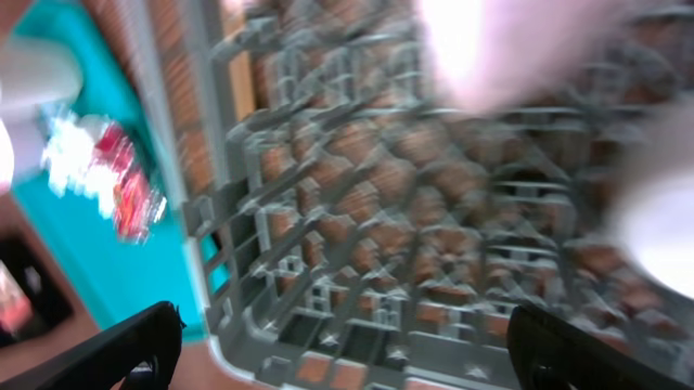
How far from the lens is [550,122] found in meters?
0.24

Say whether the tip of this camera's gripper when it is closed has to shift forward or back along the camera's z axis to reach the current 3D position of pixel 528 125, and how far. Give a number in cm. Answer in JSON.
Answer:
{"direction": "forward", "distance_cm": 14.8}

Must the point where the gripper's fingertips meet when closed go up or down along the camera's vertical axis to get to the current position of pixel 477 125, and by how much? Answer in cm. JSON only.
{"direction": "up", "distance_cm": 8.5}

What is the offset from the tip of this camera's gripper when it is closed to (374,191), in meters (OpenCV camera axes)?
(0.027, -0.037, 0.208)

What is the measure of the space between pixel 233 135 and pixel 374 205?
0.15m

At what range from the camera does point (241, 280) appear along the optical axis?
315mm

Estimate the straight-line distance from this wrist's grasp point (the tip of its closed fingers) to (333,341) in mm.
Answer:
256

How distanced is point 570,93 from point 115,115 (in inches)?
16.87

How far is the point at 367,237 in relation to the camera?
32.2 centimetres

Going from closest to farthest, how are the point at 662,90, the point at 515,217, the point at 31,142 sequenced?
1. the point at 662,90
2. the point at 515,217
3. the point at 31,142

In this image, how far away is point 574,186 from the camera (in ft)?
0.81

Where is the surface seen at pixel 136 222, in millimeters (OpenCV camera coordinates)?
(-223, 31, 375)

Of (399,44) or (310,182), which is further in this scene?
(310,182)

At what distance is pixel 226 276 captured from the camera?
0.30 metres

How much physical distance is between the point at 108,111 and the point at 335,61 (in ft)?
0.90

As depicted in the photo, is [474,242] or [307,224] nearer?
[474,242]

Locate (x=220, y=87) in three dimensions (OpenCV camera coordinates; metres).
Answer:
(-0.112, -0.097, 0.319)

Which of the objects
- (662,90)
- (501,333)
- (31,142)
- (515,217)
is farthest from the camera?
(31,142)

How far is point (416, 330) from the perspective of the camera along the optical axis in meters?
0.33

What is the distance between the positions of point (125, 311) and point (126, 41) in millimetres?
384

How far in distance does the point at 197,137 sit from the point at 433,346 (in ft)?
0.99

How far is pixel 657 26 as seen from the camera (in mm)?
203

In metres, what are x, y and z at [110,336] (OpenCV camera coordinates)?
(-0.047, 0.029, 0.070)

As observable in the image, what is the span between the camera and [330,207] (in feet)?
1.07

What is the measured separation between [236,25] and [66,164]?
267mm

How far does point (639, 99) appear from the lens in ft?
0.71

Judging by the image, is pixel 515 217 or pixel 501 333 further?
pixel 501 333
